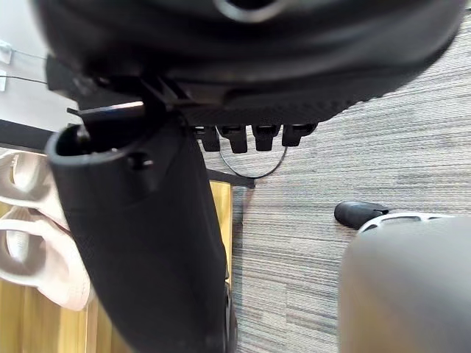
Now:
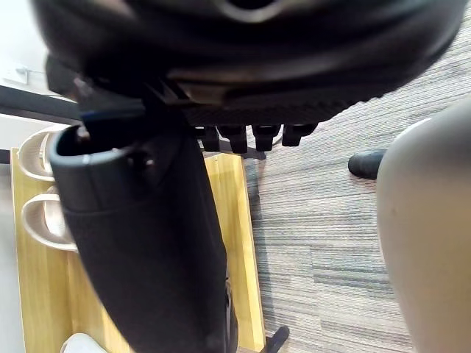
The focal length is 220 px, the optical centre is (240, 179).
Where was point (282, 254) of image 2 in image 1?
[258, 288]
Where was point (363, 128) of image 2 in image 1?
[353, 178]
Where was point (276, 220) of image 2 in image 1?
[256, 251]
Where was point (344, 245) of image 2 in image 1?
[320, 290]
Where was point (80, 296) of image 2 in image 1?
[38, 329]
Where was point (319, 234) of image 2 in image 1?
[297, 274]
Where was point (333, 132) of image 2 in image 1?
[323, 176]
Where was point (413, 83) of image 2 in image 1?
[405, 145]
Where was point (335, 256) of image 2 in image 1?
[309, 298]
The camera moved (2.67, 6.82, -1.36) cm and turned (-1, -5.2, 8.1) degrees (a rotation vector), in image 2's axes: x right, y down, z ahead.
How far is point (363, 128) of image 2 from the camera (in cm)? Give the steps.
Match in image 1: (353, 178)
Lens distortion: small
With the camera's turn undone = (353, 178) rotated by (1, 5.2, -8.1) degrees = (378, 156)
Disparity in y = 156 − 128 = 28 px
Pixels from centre = 156 − 179 = -23 px
Depth = (focal length × move down − pixels from centre × move ahead) / disparity = (220 × 6.82 − (-23) × (-1.36)) / 28 = (1500.4 − 31.28) / 28 = 1469.12 / 28 = 52.5 cm
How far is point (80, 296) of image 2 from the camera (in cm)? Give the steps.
Match in image 1: (38, 329)
Lens distortion: too large to triangulate
Depth by eye ≈ 38.6 cm
